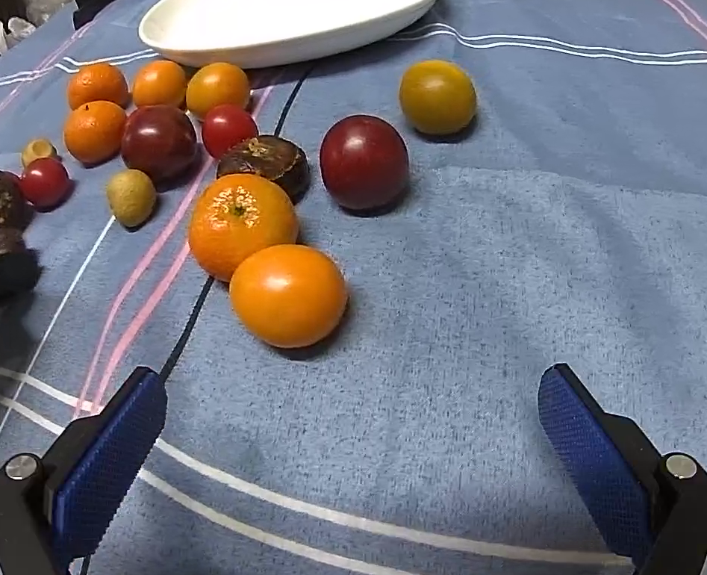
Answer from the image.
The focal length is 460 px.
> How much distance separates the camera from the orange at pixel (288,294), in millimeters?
142
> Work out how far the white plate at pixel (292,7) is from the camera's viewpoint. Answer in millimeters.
346
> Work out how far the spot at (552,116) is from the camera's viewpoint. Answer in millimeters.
218
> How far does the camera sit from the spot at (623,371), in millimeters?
136
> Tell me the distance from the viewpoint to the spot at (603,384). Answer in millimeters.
136
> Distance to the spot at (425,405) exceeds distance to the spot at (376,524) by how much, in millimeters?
20
